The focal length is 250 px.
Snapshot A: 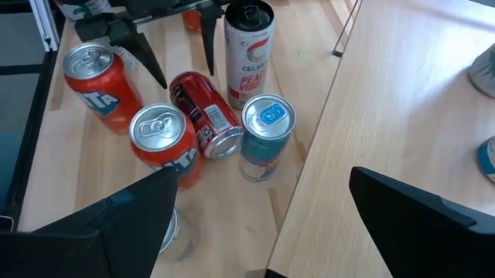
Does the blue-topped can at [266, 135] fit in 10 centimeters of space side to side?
yes
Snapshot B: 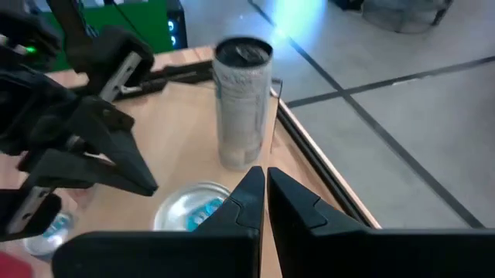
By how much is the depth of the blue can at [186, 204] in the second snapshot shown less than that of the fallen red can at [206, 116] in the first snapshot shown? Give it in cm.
16.9 centimeters
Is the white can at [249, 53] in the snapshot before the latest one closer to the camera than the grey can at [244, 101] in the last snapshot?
no
